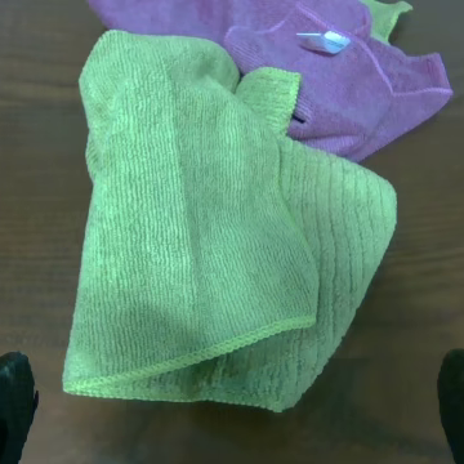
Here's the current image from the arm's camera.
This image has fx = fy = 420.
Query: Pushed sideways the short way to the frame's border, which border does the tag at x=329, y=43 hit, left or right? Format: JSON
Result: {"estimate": "right"}
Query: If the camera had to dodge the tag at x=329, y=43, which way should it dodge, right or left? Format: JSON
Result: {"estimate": "left"}
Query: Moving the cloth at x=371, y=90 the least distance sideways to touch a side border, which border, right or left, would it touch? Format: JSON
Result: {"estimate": "right"}
